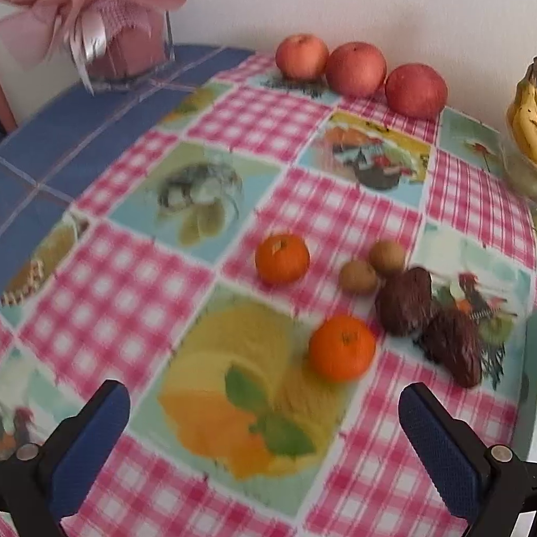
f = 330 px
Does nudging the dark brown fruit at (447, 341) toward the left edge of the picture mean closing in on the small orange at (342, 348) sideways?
Yes.
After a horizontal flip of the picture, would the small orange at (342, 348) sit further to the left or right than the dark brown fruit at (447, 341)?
Right.
